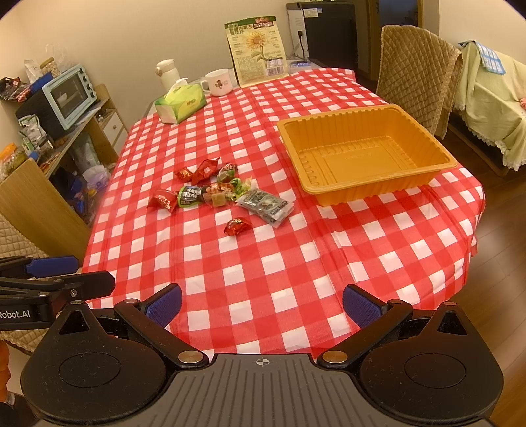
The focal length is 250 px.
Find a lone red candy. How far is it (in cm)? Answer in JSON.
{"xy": [237, 226], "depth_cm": 37.0}
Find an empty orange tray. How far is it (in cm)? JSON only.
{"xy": [381, 191], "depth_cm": 36.2}
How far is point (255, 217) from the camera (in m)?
0.39
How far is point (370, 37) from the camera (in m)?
2.06
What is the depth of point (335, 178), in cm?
41.5
